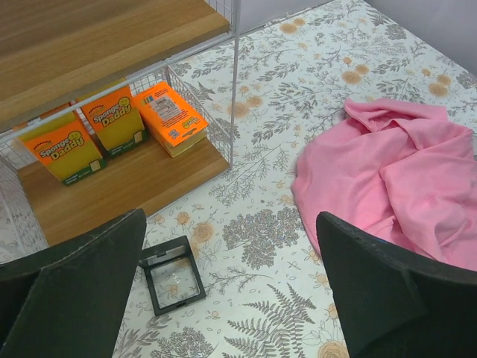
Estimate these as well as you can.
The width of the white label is 3.3 cm.
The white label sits 47.7 cm from the camera.
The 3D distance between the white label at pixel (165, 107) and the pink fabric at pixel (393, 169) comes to 39.3 cm.
